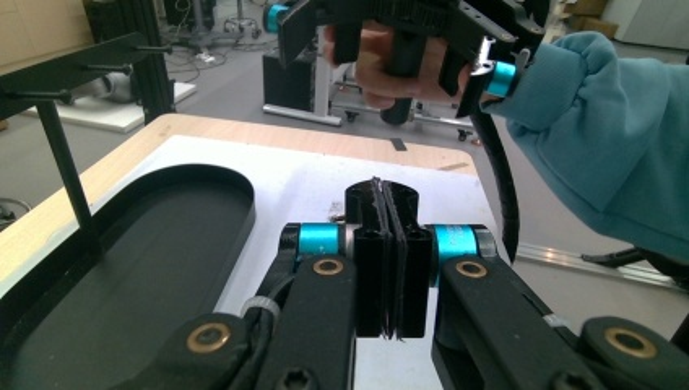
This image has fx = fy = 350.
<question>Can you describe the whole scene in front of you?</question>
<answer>I see a wooden table partly covered by a white sheet, with a black tray with a rounded end on the left. Across the table, a person's hand is holding a black device. Behind them is a grey floor with cables and equipment on it.</answer>
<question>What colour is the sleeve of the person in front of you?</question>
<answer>Teal blue</answer>
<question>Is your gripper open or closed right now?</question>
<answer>My gripper is closed, with its two black fingers pressed together.</answer>
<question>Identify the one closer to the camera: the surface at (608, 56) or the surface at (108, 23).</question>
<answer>The surface at (608, 56).</answer>
